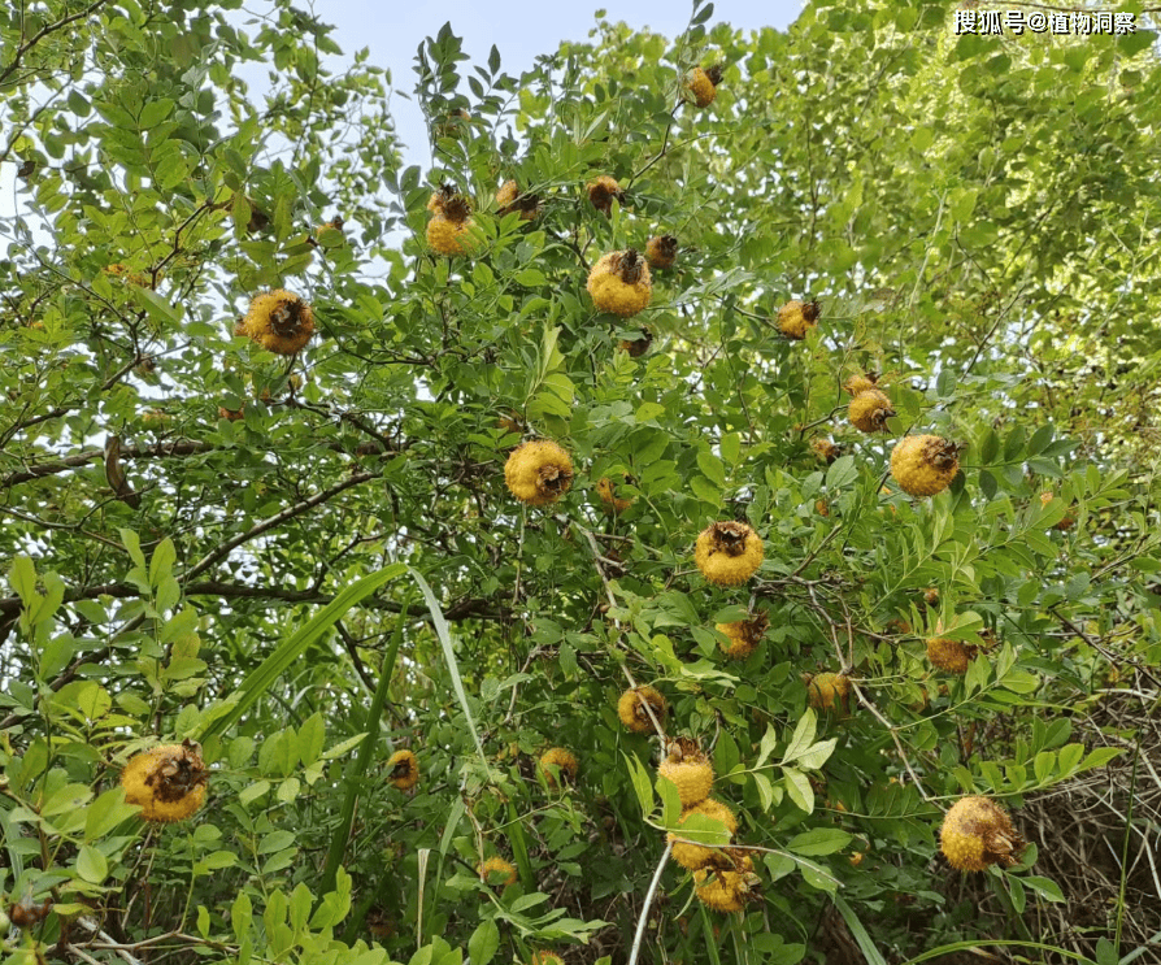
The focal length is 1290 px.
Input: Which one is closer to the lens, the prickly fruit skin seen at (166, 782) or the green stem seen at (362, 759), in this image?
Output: prickly fruit skin
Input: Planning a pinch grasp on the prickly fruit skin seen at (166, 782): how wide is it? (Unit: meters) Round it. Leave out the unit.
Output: 0.04
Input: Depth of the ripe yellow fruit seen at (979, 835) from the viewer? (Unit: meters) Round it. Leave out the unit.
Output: 0.65
